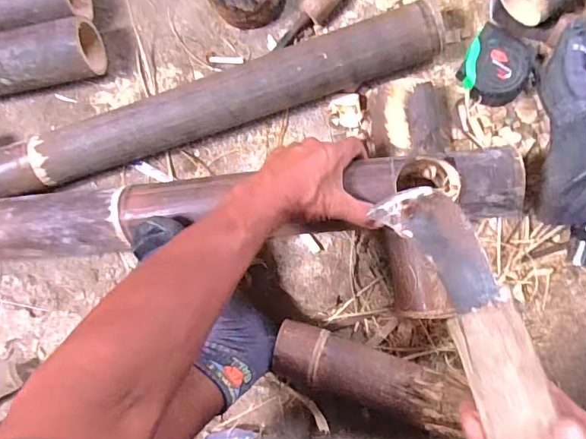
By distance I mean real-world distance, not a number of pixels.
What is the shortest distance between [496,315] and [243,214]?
0.222m

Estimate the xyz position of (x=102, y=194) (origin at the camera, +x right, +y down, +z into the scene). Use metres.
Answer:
(-0.229, -0.030, 0.583)

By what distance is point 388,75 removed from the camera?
0.601 m

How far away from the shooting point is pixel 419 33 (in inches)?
21.17

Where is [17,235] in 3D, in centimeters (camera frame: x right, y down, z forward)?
(-31.9, 1.9, 56.3)

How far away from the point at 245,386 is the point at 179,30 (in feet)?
1.538

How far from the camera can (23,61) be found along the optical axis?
1.974 feet

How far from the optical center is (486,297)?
11.06 inches

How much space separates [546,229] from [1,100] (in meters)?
0.742

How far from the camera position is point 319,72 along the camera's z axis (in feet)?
1.823

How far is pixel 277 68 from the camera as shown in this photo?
1.819 feet

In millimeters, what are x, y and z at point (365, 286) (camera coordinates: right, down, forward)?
(93, 87, 601)

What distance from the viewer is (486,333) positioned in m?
0.264

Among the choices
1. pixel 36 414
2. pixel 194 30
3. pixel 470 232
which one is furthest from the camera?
pixel 194 30

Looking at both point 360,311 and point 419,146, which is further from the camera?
point 360,311

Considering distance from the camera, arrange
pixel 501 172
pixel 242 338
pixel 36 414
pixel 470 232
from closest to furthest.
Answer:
1. pixel 36 414
2. pixel 470 232
3. pixel 501 172
4. pixel 242 338

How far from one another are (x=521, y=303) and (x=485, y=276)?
0.335 meters

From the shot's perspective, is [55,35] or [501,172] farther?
[55,35]

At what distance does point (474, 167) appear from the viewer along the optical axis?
0.469 metres

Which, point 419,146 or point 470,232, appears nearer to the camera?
point 470,232

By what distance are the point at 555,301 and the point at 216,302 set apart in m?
0.432

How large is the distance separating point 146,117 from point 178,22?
163 millimetres

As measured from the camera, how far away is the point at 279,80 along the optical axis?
0.559 metres
